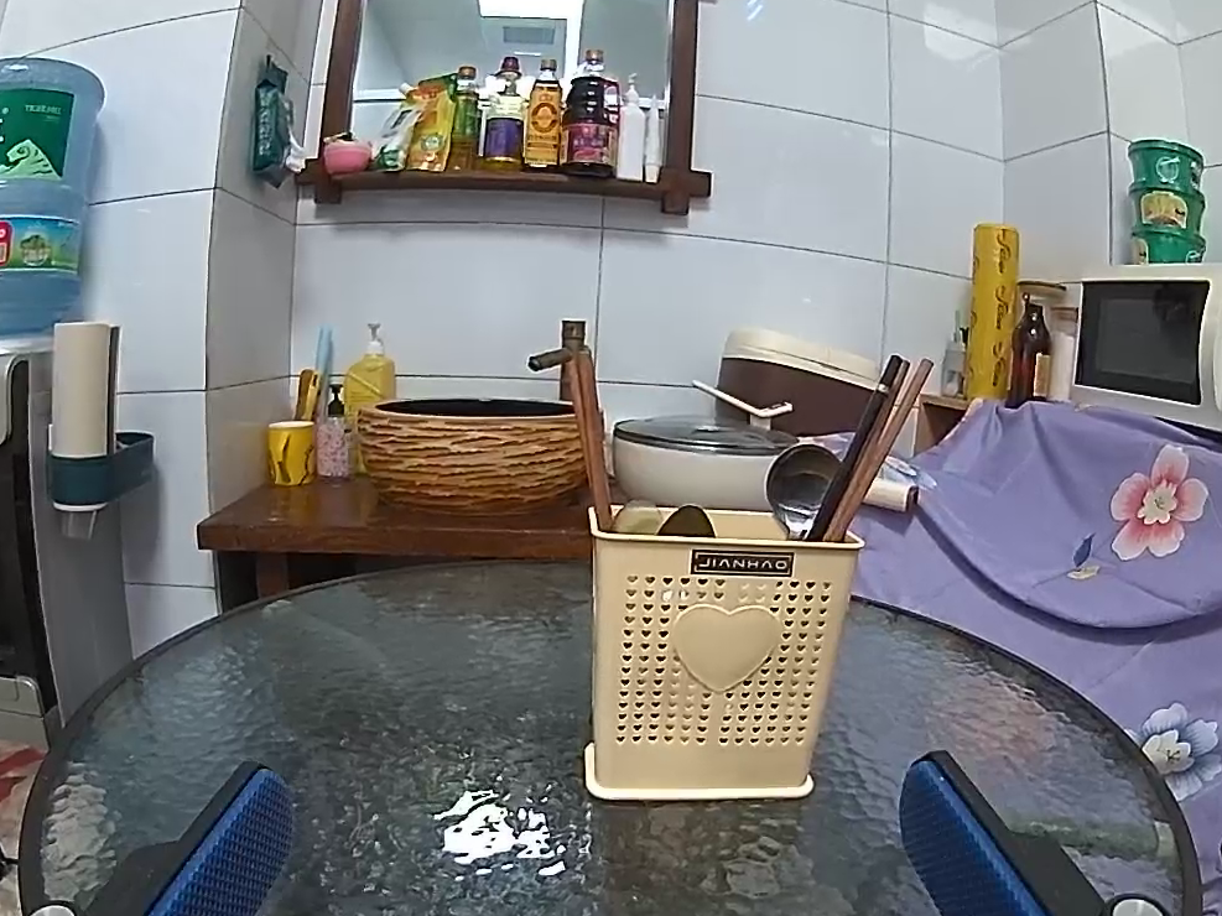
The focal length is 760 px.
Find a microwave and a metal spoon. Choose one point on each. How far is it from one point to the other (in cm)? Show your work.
Microwave: pixel (1180, 345), depth ≈ 85.1 cm
Metal spoon: pixel (801, 474), depth ≈ 42.9 cm
Difference in the image plane ≈ 78.3 cm
Depth difference = 85.1 - 42.9 = 42.2 cm
Total distance = √(difference in the image plane² + depth difference²) = √(78.3² + 42.2²) = 88.9 cm
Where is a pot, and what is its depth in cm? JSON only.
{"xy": [664, 463], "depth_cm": 105.0}
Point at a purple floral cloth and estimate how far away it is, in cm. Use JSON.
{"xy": [1201, 591], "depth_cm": 67.8}
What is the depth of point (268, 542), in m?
0.992
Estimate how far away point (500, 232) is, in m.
1.352
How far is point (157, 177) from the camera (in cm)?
89.0
